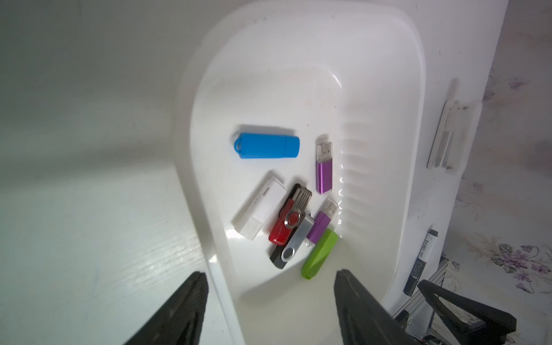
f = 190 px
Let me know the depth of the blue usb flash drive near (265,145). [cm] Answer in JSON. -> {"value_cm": 14.7}
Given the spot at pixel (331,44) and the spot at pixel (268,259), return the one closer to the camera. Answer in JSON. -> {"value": "spot at pixel (331,44)"}
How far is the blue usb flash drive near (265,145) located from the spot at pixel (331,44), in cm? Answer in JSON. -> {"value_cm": 8.6}
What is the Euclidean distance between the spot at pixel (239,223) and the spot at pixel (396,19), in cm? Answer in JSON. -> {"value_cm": 16.8}
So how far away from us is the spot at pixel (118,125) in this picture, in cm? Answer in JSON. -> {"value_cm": 10.6}
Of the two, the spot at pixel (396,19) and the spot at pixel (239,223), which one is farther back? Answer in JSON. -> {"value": "spot at pixel (239,223)"}
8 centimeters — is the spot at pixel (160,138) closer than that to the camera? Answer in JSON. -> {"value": false}
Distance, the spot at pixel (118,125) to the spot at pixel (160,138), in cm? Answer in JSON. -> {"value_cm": 2.1}
